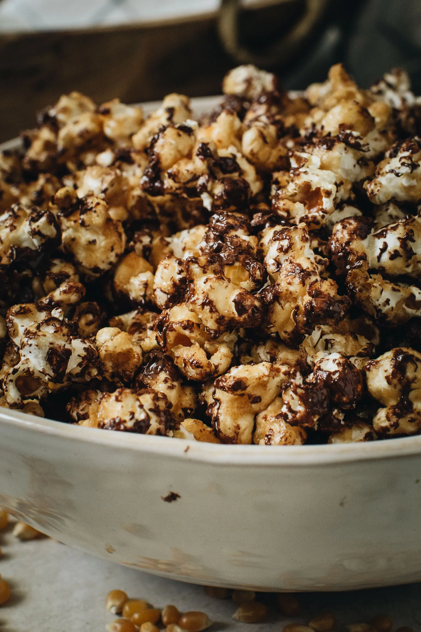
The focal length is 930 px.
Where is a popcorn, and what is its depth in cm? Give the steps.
Pixel: (297, 285)
Opposite edges: (282, 227), (308, 332)
Size in the image = √((308 − 282)² + (332 − 227)²) = 108 px
True size ≈ 3.5 cm
Distance from the camera = focal length × true size ÷ size in the image = 930 × 3.5 ÷ 108 = 30.1 cm
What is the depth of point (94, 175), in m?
0.364
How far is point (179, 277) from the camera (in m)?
0.318
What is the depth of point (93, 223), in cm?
33.4
